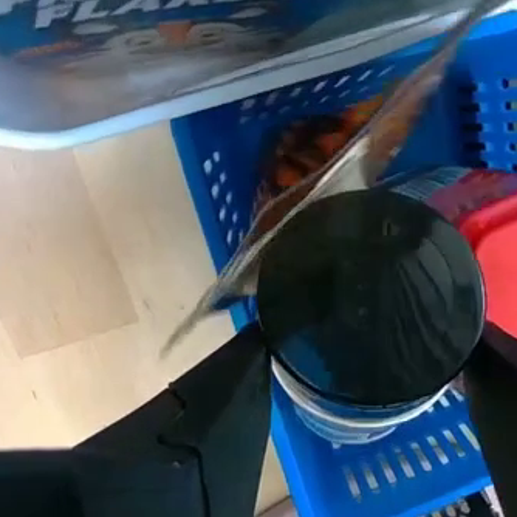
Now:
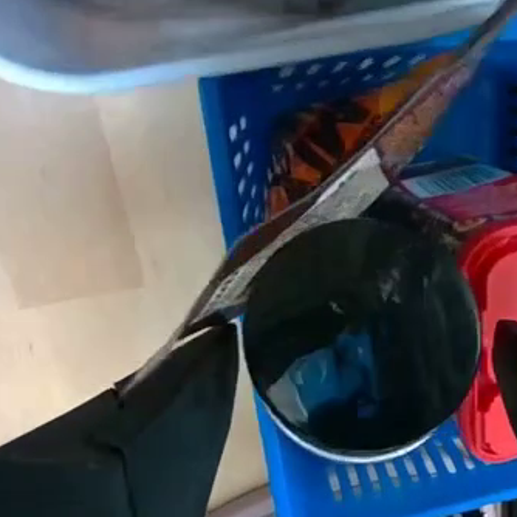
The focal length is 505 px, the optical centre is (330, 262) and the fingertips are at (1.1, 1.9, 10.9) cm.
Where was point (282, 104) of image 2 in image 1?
[250, 133]
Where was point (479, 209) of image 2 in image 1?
[453, 201]
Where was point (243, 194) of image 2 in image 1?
[225, 221]
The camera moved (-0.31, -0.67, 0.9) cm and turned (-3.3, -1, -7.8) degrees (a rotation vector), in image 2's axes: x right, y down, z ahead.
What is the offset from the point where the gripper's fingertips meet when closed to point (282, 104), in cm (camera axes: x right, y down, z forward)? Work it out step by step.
In image 1: (250, 133)
Lens distortion: small
Corrected for the turn = (250, 133) rotated by (3.3, 1, 7.8) degrees = (278, 93)
Parallax in y = 93 - 104 = -11 px
Pixels from centre = 93 - 262 = -169 px
Depth = (focal length * move down - pixels from centre * move ahead) / parallax = (505 * (-0.67) - (-169) * 0.9) / (-11) = (-338.35 - (-152.1)) / (-11) = -186.25 / (-11) = 16.9 cm
Right of the camera = (x - centre x) * depth / focal length = (282 - 330) * 16.9 / 505 = -1.6 cm
Down from the camera = (y - centre y) * depth / focal length = (104 - 262) * 16.9 / 505 = -5.3 cm
Offset = (right, down, depth) - fingertips = (-1.6, -5.3, 16.9) - (1.1, 1.9, 10.9) = (-2.7, -7.2, 6.0) cm
If I closed now, would that point be between the fingertips? no
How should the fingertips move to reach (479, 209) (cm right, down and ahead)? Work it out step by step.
In image 1: (453, 201)
Lens distortion: small
Corrected for the turn = (453, 201) rotated by (3.3, 1, 7.8) degrees = (473, 189)
Parallax in y = 189 - 209 = -20 px
Pixels from centre = 189 - 262 = -73 px
Depth = (focal length * move down - pixels from centre * move ahead) / parallax = (505 * (-0.67) - (-73) * 0.9) / (-20) = (-338.35 - (-65.7)) / (-20) = -272.65 / (-20) = 13.6 cm
Right of the camera = (x - centre x) * depth / focal length = (479 - 330) * 13.6 / 505 = 4.0 cm
Down from the camera = (y - centre y) * depth / focal length = (209 - 262) * 13.6 / 505 = -1.4 cm
Offset = (right, down, depth) - fingertips = (4.0, -1.4, 13.6) - (1.1, 1.9, 10.9) = (2.9, -3.3, 2.7) cm
If I closed now, would that point be between the fingertips? no
